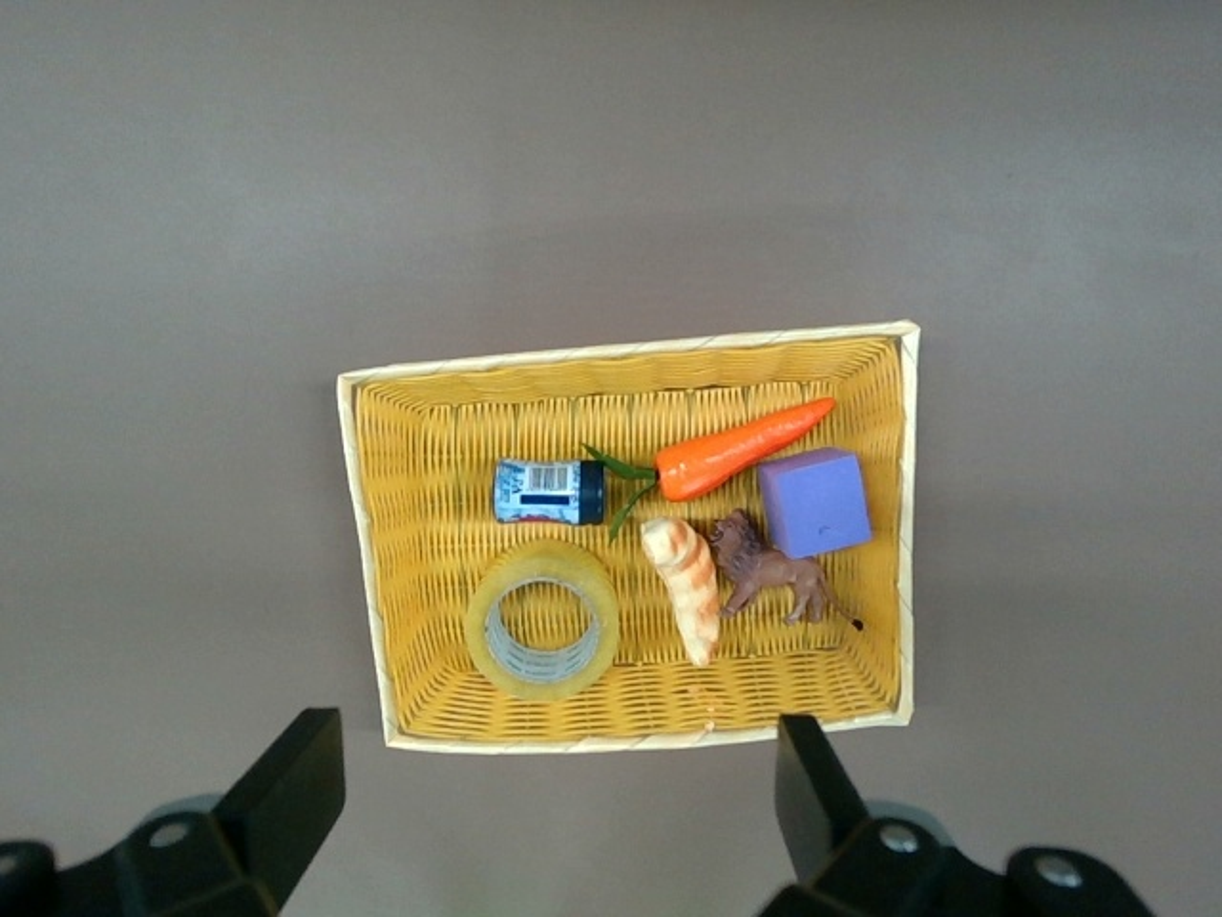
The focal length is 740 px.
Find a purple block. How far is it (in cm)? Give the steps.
Location: (812, 491)
Opposite edges: (805, 454), (825, 551)
Size in the image = sqrt((825 - 805)^2 + (551 - 454)^2) = 99 px
True size: about 6.8 cm
Depth = focal length * true size / size in the image = 740 * 6.8 / 99 = 50.8 cm
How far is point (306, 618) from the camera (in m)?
0.582
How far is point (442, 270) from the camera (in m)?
0.537
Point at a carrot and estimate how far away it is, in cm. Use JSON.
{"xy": [690, 469], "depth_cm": 52.6}
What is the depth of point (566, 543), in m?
0.565
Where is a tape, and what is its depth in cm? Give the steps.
Location: (531, 673)
Opposite edges: (541, 539), (541, 700)
Size in the image = 700 - 539 = 161 px
True size: about 11.7 cm
Depth = focal length * true size / size in the image = 740 * 11.7 / 161 = 53.8 cm
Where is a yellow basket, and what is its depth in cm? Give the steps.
Location: (430, 428)
Opposite edges: (364, 571), (912, 523)
Size in the image = sqrt((912 - 364)^2 + (571 - 523)^2) = 550 px
True size: about 37.3 cm
Depth = focal length * true size / size in the image = 740 * 37.3 / 550 = 50.2 cm
